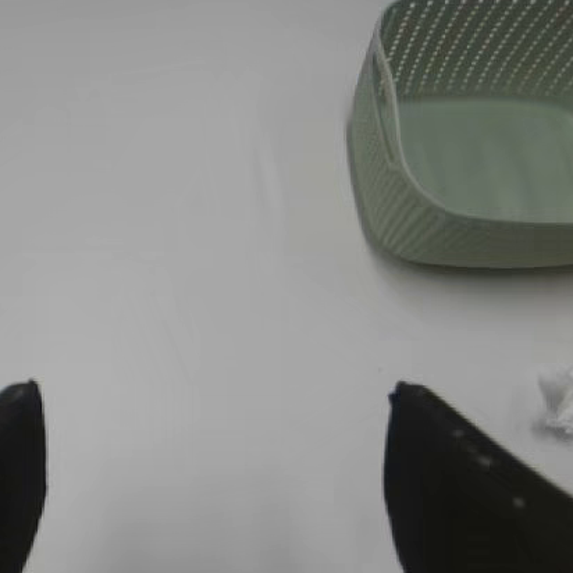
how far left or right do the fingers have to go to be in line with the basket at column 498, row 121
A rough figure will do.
Right 20 cm.
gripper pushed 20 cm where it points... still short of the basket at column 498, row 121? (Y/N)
Y.
